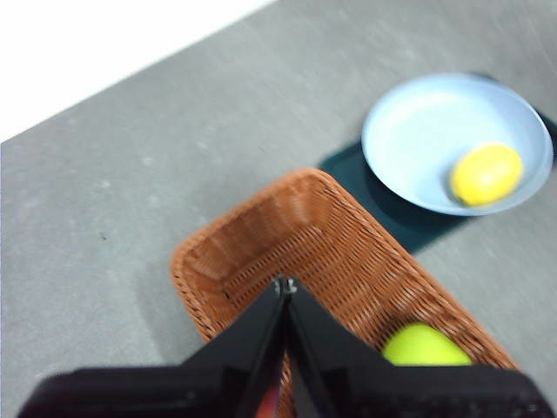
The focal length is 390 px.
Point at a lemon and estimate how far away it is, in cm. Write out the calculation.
Position in the image: (486, 176)
Endpoints: (474, 150), (498, 199)
Span in the image = sqrt((498 - 474)**2 + (199 - 150)**2) = 55 px
Physical span ~ 5.7 cm
Depth = focal length * physical span / span in the image = 390 * 5.7 / 55 = 40.4 cm
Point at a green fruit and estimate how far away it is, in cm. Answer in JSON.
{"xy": [419, 344], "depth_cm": 30.8}
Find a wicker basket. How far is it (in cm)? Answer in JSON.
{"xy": [302, 228], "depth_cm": 45.8}
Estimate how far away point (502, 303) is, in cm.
39.0
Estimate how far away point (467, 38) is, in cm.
59.1
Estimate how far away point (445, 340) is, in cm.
30.9
